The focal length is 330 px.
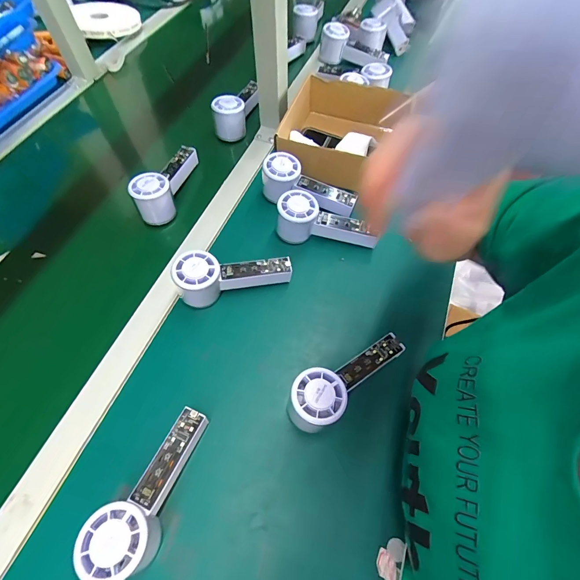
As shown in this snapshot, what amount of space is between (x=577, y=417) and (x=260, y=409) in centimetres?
28.8

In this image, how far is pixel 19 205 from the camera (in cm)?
74.2

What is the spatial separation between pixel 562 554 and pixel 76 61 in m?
0.995

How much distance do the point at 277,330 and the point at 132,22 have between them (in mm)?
880

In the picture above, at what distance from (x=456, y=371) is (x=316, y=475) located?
20.2 cm

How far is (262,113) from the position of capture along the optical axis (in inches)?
24.32

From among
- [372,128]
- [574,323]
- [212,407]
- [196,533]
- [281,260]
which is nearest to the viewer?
[574,323]

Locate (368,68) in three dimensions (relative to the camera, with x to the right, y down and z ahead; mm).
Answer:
(148, -421, 636)

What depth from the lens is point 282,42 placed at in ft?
1.732

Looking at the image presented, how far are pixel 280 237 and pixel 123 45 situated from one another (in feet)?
2.172

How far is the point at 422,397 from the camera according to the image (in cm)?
28.4

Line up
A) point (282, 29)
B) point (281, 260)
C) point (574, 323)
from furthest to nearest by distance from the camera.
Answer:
point (282, 29) → point (281, 260) → point (574, 323)

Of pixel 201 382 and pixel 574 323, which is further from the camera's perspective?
pixel 201 382

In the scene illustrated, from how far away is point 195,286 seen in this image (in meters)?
0.406

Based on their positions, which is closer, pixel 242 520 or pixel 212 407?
pixel 242 520

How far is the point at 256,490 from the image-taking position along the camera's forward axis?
35.4 cm

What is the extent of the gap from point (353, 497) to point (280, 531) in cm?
8.4

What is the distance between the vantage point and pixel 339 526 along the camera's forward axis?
1.130ft

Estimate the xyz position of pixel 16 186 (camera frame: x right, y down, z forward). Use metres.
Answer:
(-0.593, -0.224, 0.726)

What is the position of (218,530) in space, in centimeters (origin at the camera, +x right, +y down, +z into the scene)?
(-7.1, 23.9, 33.2)

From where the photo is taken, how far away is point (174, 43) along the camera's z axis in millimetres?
1204

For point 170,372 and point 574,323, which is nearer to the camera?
point 574,323

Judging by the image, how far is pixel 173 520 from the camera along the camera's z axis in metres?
0.338
